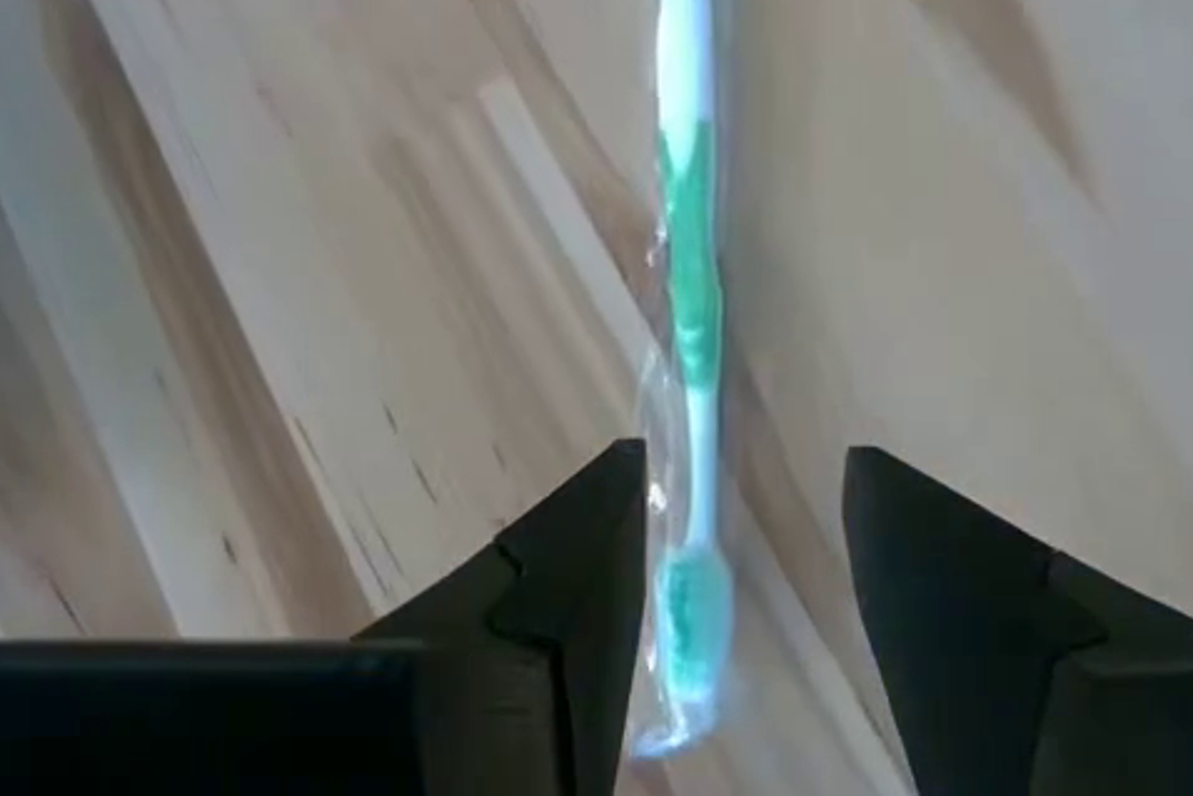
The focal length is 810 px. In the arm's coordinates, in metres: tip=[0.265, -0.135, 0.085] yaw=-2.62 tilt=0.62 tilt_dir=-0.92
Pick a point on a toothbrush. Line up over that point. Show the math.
Toothbrush: at (695, 587)
Going straight down, the gripper lands at: (751, 524)
Offset right in the image ~ -0.013 m
Offset up in the image ~ -0.013 m
Image right, in the arm's axes = (cos(yaw), sin(yaw)) = (cos(-2.62), sin(-2.62)) = (-0.867, -0.498)
Image up, in the arm's axes = (-sin(yaw), cos(yaw)) = (0.498, -0.867)
Move = offset right * image right + offset up * image up = -0.013 * (-0.867, -0.498) + (-0.013) * (0.498, -0.867) = (0.005, 0.018) m
Target = tip + move = (0.265, -0.135) + (0.005, 0.018) = (0.270, -0.117) m
Distance to move = sqrt(0.005**2 + 0.018**2) = 0.019 m
Lined up before the move (within 0.02 m)? 0.019 < 0.02, so yes
